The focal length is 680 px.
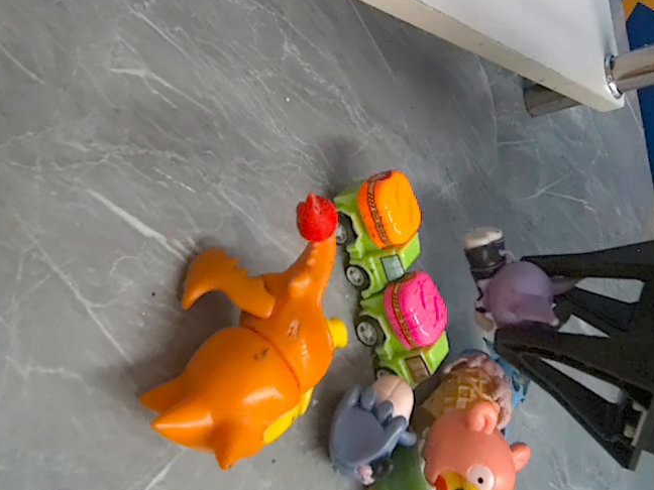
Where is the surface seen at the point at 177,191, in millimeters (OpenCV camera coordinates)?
(-53, -20, 256)

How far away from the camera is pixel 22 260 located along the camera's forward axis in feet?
0.705

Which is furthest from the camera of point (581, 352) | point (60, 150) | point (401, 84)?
point (401, 84)

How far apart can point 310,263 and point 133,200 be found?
64 mm

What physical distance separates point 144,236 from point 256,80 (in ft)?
0.278

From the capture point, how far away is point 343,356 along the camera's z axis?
1.031 ft

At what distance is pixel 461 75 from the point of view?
42.4 cm

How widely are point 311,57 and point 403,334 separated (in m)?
0.128

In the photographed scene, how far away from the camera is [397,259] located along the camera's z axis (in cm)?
30.4

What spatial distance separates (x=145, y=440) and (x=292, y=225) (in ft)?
0.326

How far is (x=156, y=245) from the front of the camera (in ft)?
0.813

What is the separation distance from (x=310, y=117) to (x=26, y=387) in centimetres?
15.7

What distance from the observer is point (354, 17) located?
0.348 metres

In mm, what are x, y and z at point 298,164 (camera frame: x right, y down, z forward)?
(-12, -35, 305)

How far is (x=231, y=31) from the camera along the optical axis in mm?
283

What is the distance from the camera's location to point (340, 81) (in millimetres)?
333

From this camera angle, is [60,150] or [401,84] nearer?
[60,150]

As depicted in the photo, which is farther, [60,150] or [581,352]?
[581,352]

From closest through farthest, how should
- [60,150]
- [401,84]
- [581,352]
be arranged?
1. [60,150]
2. [581,352]
3. [401,84]

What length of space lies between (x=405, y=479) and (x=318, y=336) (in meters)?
0.090

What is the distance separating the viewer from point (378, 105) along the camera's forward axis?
355mm

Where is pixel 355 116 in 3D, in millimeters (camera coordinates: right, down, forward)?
(15, -62, 339)
